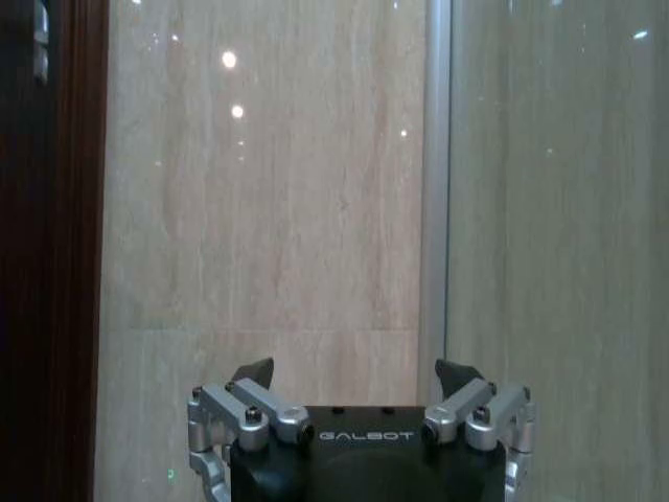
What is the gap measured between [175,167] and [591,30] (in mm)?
829

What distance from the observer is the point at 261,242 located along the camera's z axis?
53.7 centimetres

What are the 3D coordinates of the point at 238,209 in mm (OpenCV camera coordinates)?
(-156, -54, 530)

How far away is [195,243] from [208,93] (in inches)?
6.86

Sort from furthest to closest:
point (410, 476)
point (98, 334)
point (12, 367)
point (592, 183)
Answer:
point (592, 183)
point (12, 367)
point (98, 334)
point (410, 476)

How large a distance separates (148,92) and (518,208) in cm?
65.6

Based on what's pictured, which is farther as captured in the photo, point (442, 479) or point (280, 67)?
point (280, 67)

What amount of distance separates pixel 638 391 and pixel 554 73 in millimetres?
542

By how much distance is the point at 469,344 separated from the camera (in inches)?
23.66

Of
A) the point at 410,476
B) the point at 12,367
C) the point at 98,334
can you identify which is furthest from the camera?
the point at 12,367

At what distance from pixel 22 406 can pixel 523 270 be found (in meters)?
0.838

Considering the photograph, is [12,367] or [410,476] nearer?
[410,476]

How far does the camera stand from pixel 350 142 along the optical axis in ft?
1.891

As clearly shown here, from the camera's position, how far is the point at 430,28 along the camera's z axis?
0.603 meters

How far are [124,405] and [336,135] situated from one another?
1.460 feet

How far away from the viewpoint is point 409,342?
1.951 ft

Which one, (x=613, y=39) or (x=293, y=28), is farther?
(x=613, y=39)

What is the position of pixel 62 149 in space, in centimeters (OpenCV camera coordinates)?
(-37.9, -10.9, 46.1)

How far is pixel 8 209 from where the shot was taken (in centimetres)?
54.3

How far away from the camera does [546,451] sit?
2.142 feet

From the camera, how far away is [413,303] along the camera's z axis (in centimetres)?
59.9

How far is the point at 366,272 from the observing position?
579 mm

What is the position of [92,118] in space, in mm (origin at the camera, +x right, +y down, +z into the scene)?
(-342, -142, 468)
